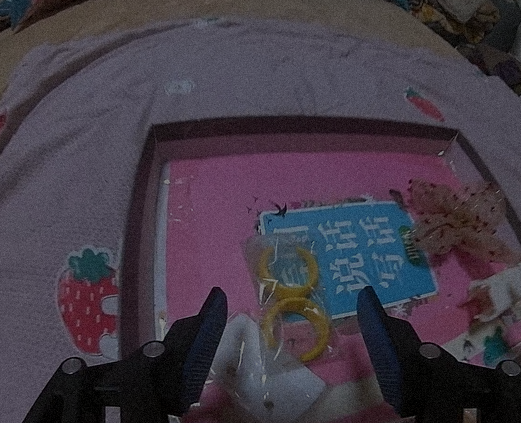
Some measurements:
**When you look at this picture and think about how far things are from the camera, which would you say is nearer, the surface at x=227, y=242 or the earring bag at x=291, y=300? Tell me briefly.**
The earring bag at x=291, y=300 is closer to the camera.

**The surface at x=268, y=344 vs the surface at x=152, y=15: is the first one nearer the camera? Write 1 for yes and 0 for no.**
1

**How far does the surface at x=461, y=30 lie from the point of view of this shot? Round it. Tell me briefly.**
About 111 centimeters from the camera.

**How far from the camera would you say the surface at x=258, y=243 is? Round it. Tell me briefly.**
That's 19 centimeters.

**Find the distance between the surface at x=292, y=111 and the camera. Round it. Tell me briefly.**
28 centimeters or so.

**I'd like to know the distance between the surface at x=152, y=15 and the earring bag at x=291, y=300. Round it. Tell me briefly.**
Around 64 centimeters, point to point.

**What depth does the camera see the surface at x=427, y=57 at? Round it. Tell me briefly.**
Estimated at 46 centimeters.

